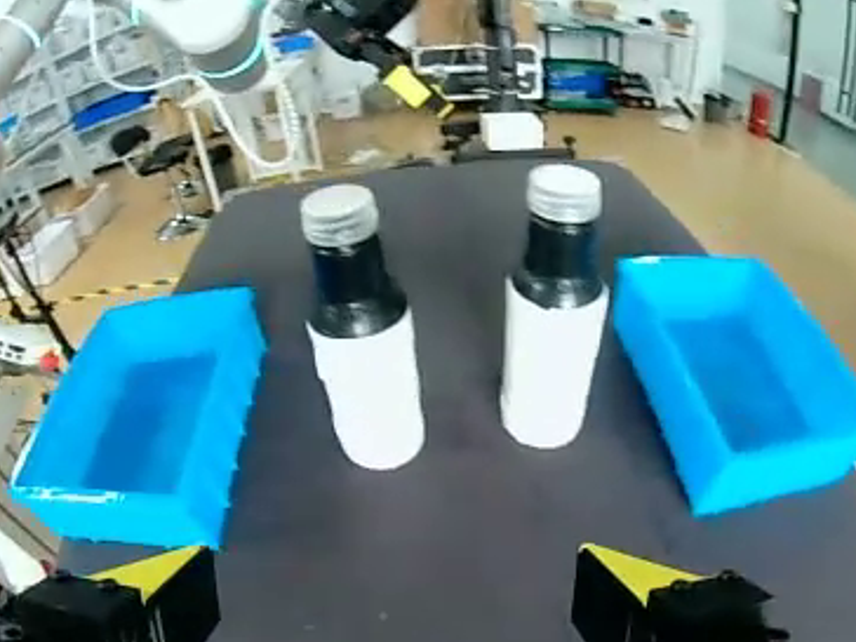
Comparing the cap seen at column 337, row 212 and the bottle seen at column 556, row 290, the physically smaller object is the cap.
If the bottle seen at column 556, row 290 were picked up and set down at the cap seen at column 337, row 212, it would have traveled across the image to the left.
